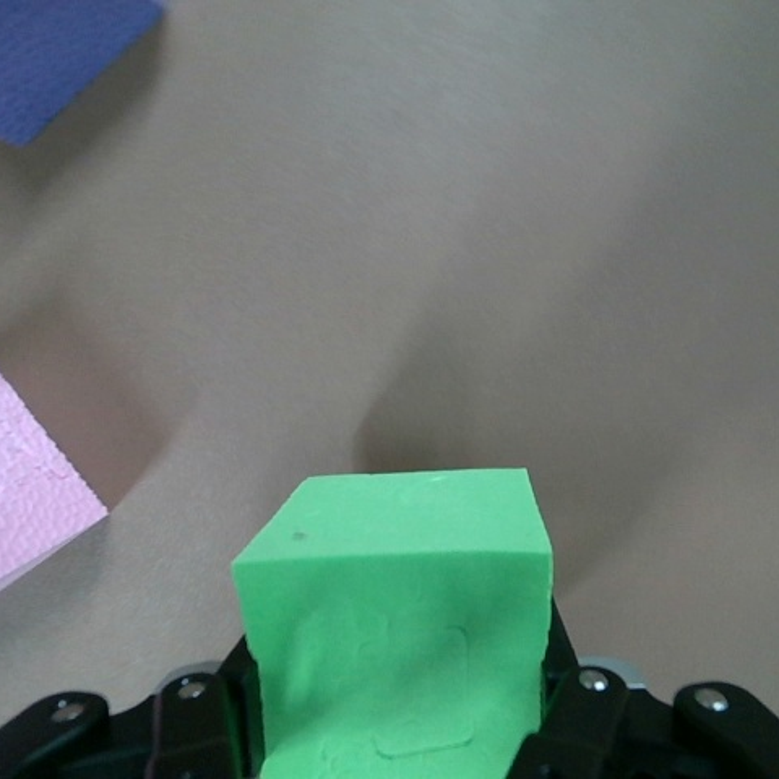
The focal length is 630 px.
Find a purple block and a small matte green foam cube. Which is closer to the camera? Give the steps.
Purple block: pixel (10, 60), depth ≈ 15.7 cm
Small matte green foam cube: pixel (395, 591), depth ≈ 11.8 cm
Compare the depths: 11.8 < 15.7
Closer: small matte green foam cube
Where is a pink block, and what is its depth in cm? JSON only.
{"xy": [10, 499], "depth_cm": 17.1}
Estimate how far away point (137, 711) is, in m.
0.114
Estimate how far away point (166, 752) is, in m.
0.089
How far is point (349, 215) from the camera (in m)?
0.186
